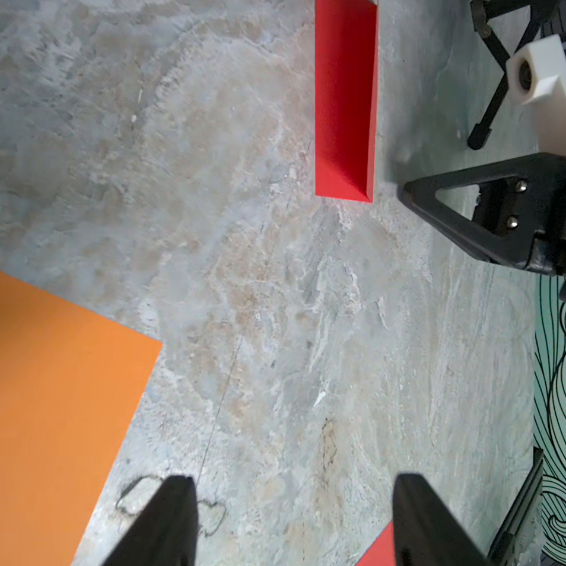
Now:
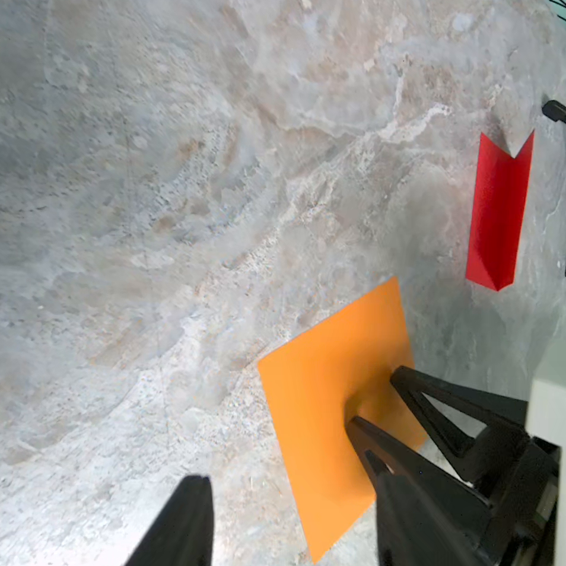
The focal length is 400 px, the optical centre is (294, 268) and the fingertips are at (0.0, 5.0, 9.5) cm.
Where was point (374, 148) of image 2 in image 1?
[76, 30]
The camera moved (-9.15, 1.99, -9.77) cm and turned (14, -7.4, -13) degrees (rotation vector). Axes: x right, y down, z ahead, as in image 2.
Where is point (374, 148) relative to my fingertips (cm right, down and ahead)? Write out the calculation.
Same point in image 1: (76, 30)
Lens distortion: small
With the camera's turn undone = (76, 30) rotated by (-14, 7.4, 13) degrees = (197, 125)
Parallax in x = 197 - 374 = -177 px
Pixels from centre = 197 - 294 = -97 px
Depth = (focal length * move right - pixels from centre * move ahead) / parallax = (400 * (-9.15) - (-97) * (-9.77)) / (-177) = (-3660 - 947.69) / (-177) = -4607.69 / (-177) = 26.0 cm
Right of the camera ≈ 5.2 cm
Down from the camera ≈ -7.3 cm
Offset = (right, down, depth) - fingertips = (5.2, -7.3, 26.0) - (0.0, 5.0, 9.5) = (5.2, -12.3, 16.5) cm
Would closing now pinch that exact spot? no
